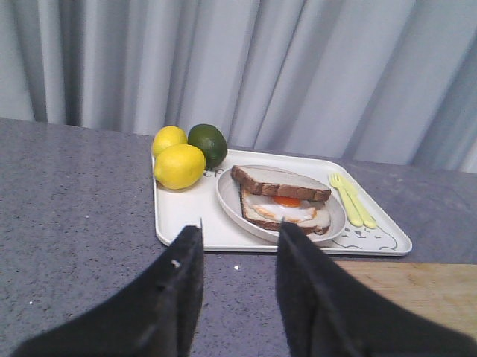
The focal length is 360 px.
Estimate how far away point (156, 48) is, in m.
0.62
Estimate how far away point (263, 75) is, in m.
0.69
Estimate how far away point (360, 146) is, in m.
0.84
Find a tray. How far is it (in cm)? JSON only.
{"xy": [192, 204], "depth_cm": 52.5}
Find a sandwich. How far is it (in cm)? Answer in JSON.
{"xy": [276, 195], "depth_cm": 50.7}
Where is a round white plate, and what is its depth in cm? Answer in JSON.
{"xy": [227, 189], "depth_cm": 58.2}
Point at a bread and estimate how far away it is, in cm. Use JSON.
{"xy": [265, 181], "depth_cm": 50.2}
